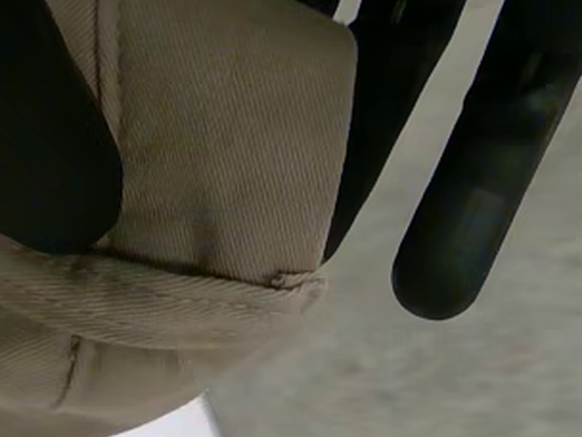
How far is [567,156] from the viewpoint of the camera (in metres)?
0.635

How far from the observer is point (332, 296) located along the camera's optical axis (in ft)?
2.317

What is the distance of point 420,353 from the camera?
659 millimetres

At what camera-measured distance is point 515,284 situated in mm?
636

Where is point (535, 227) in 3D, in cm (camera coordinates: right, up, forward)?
(19.5, -0.9, 63.7)

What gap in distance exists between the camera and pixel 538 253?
0.632 metres

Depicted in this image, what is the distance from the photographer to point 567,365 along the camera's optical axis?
23.84 inches

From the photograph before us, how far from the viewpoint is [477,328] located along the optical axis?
0.643 metres

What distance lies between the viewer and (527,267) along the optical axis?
2.081ft

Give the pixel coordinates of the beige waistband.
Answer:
(209, 127)
